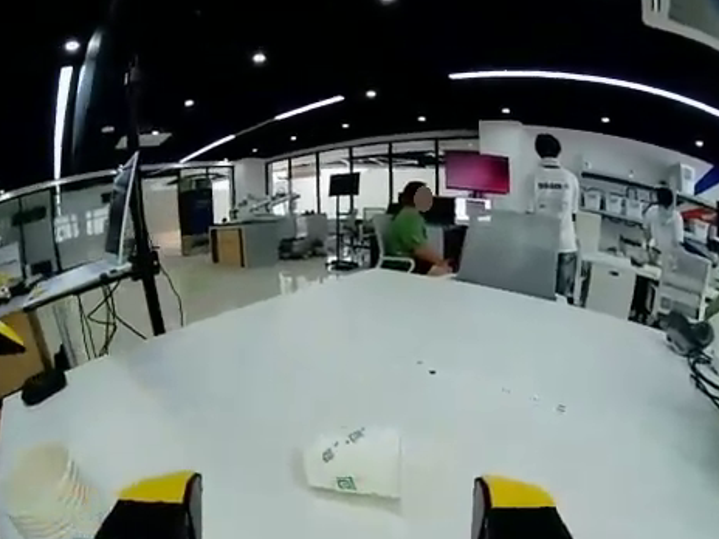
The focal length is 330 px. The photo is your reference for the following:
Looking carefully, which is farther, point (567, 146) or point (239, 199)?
point (239, 199)

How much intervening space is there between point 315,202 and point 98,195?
396.6 cm

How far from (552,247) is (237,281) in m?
3.882

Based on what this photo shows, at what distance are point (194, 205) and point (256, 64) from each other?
2.971 meters

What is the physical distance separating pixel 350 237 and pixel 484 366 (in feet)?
15.837

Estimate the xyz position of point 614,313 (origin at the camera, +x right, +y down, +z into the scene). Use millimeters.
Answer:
(2039, 246, 2002)

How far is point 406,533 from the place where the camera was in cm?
19.3

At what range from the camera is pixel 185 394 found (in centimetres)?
38.1

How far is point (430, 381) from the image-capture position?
1.424 ft

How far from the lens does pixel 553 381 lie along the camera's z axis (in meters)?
0.421

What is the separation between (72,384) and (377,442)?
522 millimetres

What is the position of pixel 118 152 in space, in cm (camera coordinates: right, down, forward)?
(-409.4, -227.4, 432.1)

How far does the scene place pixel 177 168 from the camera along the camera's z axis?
4999 millimetres

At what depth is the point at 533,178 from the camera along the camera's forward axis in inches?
81.25

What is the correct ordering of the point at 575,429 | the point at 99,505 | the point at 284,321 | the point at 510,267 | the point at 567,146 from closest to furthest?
the point at 99,505, the point at 575,429, the point at 284,321, the point at 510,267, the point at 567,146

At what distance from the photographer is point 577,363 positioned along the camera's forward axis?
477mm

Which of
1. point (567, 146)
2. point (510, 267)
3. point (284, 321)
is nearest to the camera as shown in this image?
point (284, 321)

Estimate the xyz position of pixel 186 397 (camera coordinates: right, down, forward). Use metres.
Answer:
(-0.236, 0.169, 0.375)

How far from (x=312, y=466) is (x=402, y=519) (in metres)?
0.090

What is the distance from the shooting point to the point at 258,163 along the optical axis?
18.283ft

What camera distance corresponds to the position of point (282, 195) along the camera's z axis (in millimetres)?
5361

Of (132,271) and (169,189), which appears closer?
(132,271)
